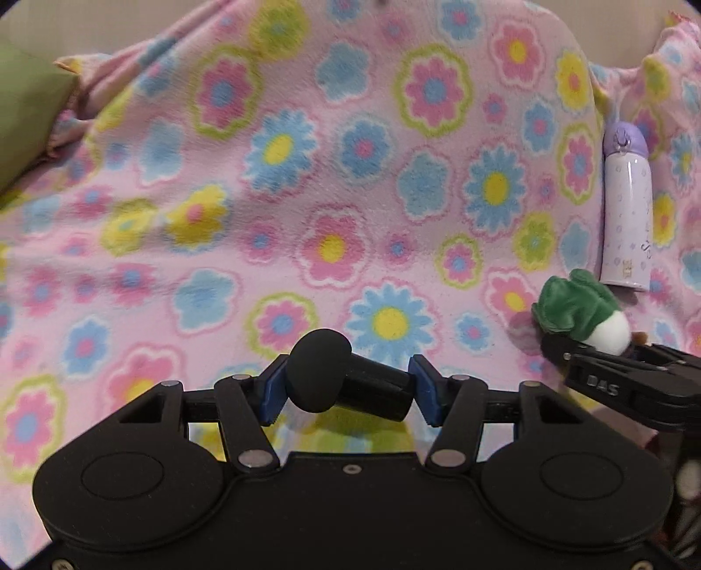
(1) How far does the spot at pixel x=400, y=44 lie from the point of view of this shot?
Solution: ~21.3 cm
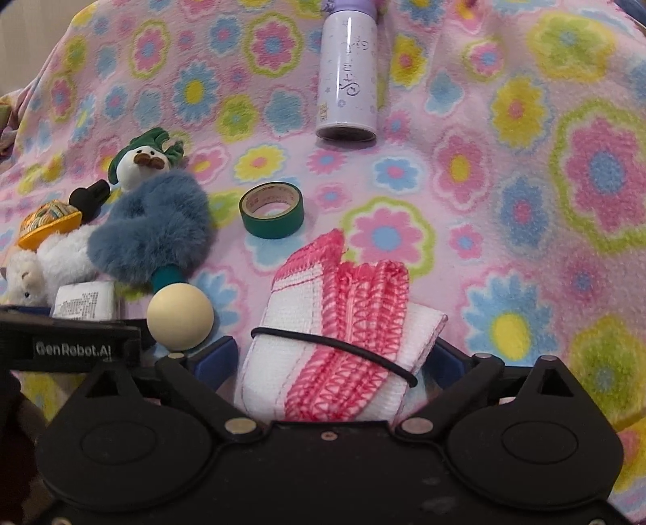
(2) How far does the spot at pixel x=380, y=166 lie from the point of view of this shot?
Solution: ~25.5 cm
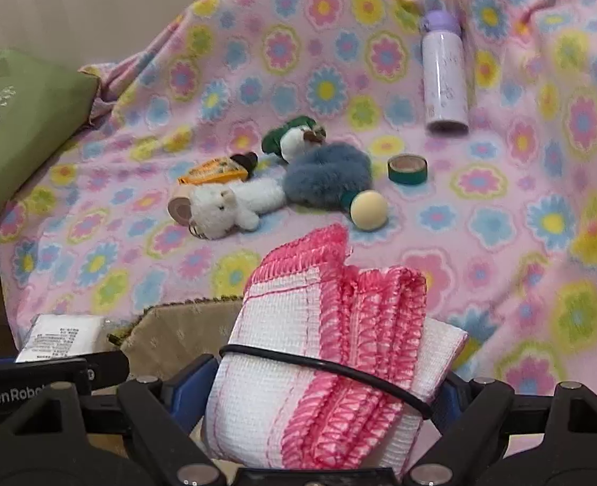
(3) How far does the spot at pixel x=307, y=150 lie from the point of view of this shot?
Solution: ~50.5 cm
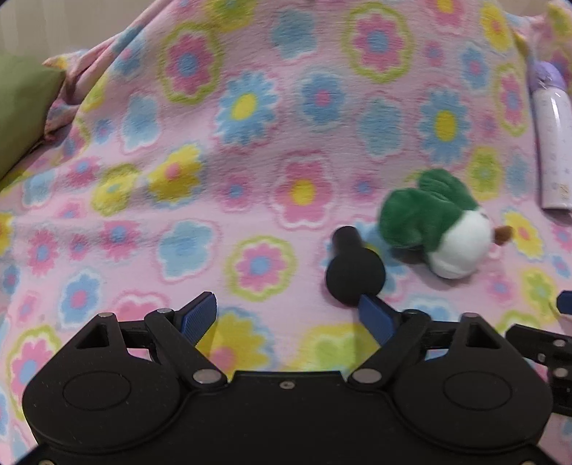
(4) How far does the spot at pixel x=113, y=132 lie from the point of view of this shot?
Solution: ~23.7 cm
